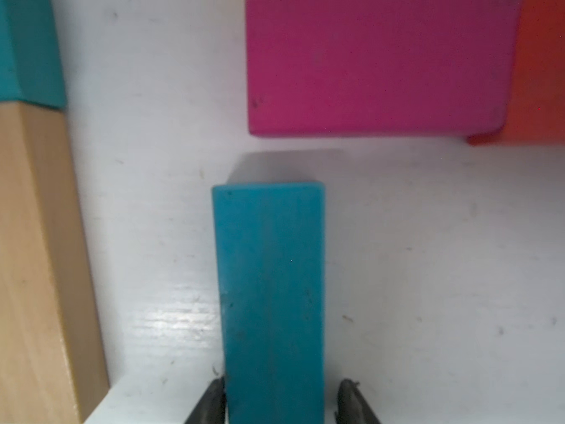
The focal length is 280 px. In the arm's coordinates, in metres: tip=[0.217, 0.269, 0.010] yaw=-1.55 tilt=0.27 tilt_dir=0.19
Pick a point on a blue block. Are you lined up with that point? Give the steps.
Blue block: pixel (265, 295)
Where the gripper would land: (289, 398)
Gap right in the image ≈ -0.008 m
Gap up in the image ≈ 0.038 m
Image right, in the arm's axes = (cos(yaw), sin(yaw)) = (cos(-1.55), sin(-1.55)) = (0.021, -1.000)
Image up, in the arm's axes = (-sin(yaw), cos(yaw)) = (1.000, 0.021)
Move = gap right × image right + gap up × image up = -0.008 × (0.021, -1.000) + 0.038 × (1.000, 0.021) = (0.038, 0.009) m
Target = tip + move = (0.217, 0.269) + (0.038, 0.009) = (0.255, 0.278) m
Distance to move = √(0.038² + 0.009²) = 0.039 m
Lined up (within 0.02 m)? 0.039 ≥ 0.02, so no
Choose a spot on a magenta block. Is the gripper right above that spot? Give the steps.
Magenta block: pixel (368, 61)
Where the gripper would land: (289, 398)
Gap right in the image ≈ 0.016 m
Gap up in the image ≈ 0.094 m
Image right, in the arm's axes = (cos(yaw), sin(yaw)) = (cos(-1.55), sin(-1.55)) = (0.021, -1.000)
Image up, in the arm's axes = (-sin(yaw), cos(yaw)) = (1.000, 0.021)
Move = gap right × image right + gap up × image up = 0.016 × (0.021, -1.000) + 0.094 × (1.000, 0.021) = (0.094, -0.014) m
Target = tip + move = (0.217, 0.269) + (0.094, -0.014) = (0.311, 0.255) m
Distance to move = √(0.094² + (-0.014)²) = 0.095 m
Lined up (within 0.02 m)? 0.095 ≥ 0.02, so no
